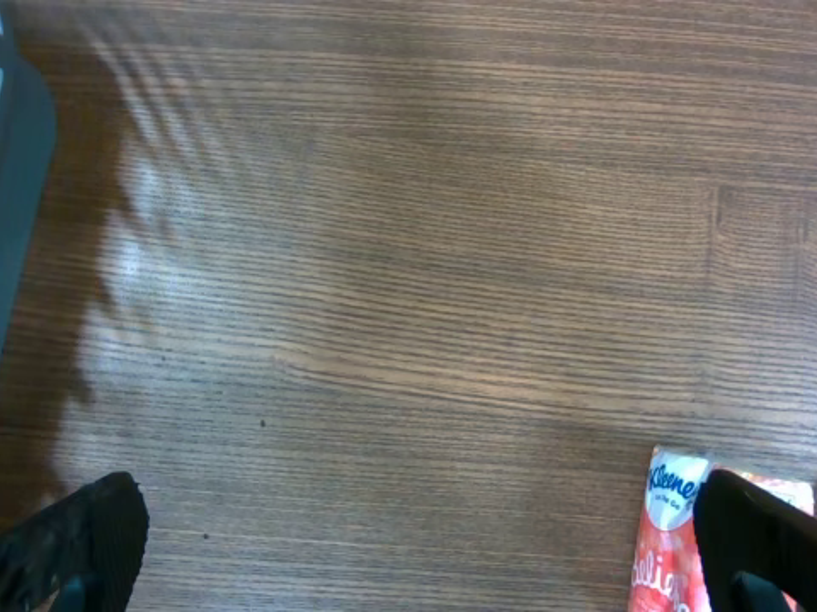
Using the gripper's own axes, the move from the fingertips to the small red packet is 0.077 m to the right, 0.082 m down and 0.048 m forward.
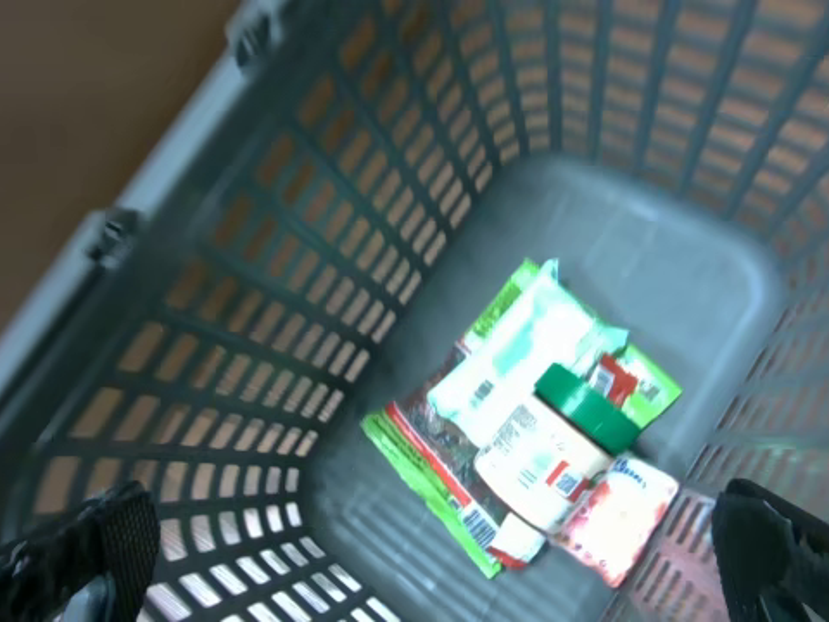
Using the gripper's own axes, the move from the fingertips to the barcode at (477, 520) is 0.027 m to the right, 0.221 m down and 0.207 m forward.
